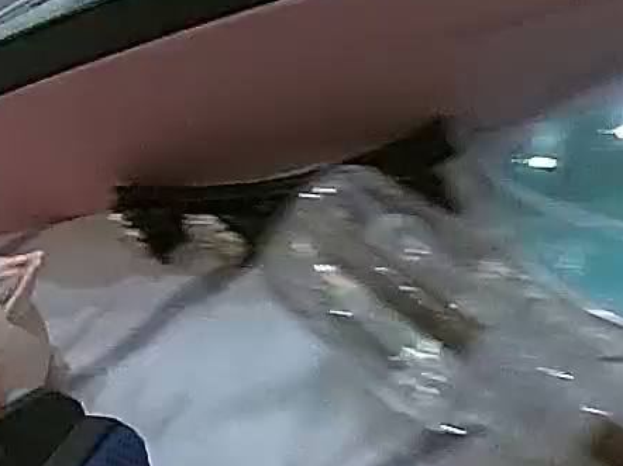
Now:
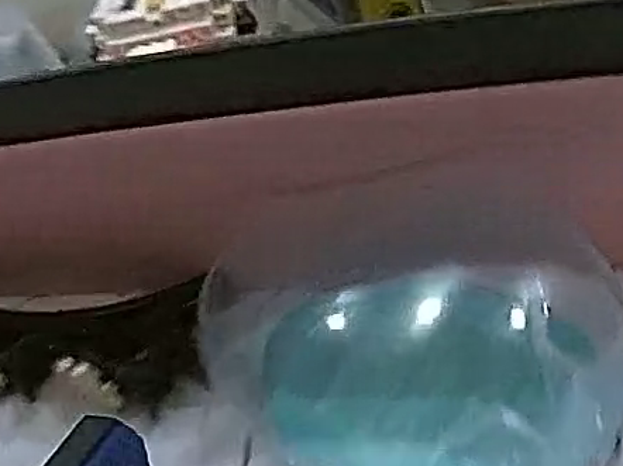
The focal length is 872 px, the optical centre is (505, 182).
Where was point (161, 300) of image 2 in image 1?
[394, 147]
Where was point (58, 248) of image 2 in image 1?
[293, 113]
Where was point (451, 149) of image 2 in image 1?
out of view
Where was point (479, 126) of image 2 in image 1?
out of view
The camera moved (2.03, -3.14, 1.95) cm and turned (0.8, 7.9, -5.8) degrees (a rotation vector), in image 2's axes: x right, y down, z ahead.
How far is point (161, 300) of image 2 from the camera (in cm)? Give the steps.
Same point in image 1: (394, 147)
Lens distortion: too large to triangulate
Estimated depth ≈ 16.0 cm
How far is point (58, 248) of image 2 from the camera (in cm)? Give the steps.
Same point in image 1: (293, 113)
Lens distortion: too large to triangulate
Estimated depth ≈ 15.8 cm
